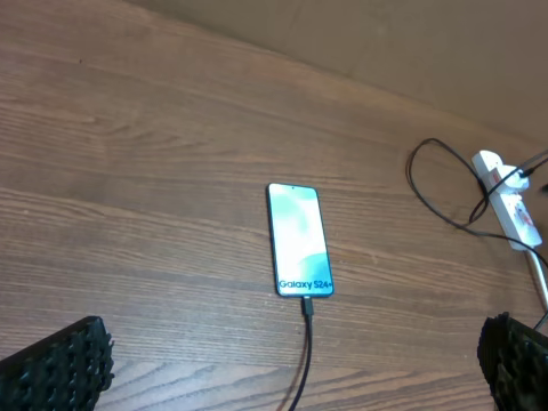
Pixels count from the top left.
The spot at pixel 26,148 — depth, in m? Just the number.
0.42
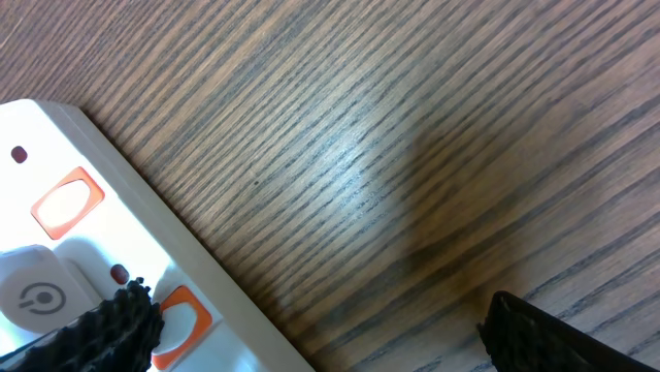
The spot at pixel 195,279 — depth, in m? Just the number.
0.11
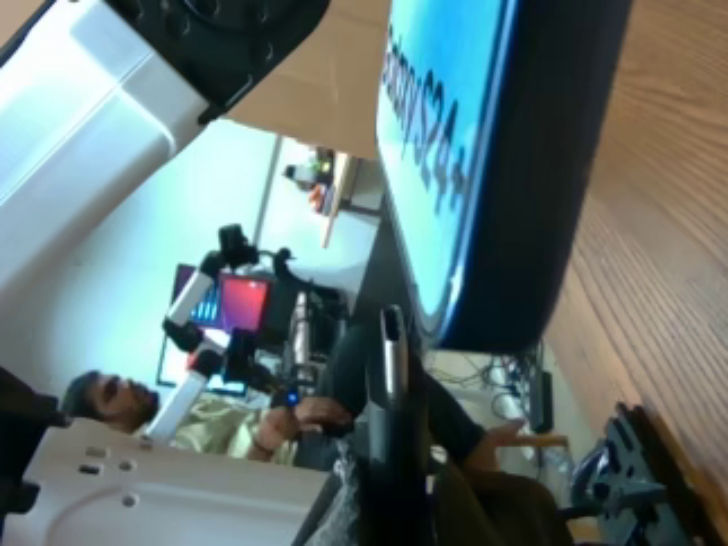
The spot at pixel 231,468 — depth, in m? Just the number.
0.34
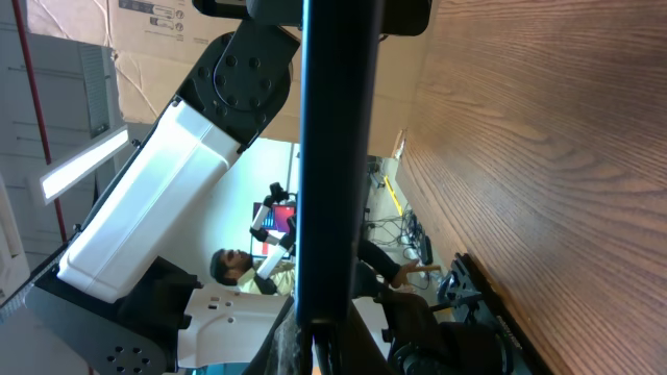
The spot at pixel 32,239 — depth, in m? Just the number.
2.88
